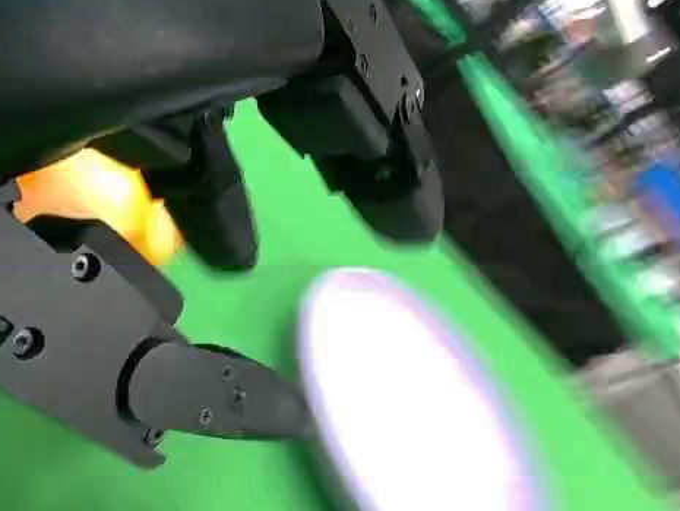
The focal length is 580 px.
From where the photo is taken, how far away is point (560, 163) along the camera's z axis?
121.3 cm

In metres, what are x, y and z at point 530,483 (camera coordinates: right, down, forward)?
(0.117, 0.141, 0.364)

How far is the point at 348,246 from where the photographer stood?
1.375 ft

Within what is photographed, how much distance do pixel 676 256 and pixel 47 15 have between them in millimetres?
1201

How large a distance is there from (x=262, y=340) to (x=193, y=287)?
4.3 cm

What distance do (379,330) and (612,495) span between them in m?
0.32

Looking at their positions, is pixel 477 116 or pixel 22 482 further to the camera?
pixel 477 116

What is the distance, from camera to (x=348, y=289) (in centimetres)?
34.9

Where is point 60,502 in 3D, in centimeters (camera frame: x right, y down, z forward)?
(-8.5, 7.5, 17.7)

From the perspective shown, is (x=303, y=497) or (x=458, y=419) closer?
(x=303, y=497)

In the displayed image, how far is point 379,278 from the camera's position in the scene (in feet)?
1.22

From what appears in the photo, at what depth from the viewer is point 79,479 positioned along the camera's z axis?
0.19 meters

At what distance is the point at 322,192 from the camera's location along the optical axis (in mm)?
439

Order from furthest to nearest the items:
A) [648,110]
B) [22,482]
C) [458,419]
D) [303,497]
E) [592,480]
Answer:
1. [648,110]
2. [592,480]
3. [458,419]
4. [303,497]
5. [22,482]

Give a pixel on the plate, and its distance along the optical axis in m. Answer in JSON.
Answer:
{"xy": [423, 410], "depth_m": 0.353}

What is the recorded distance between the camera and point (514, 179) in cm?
96.1

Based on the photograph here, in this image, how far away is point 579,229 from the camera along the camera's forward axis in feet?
3.24

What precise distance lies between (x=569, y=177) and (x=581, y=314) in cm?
29.1
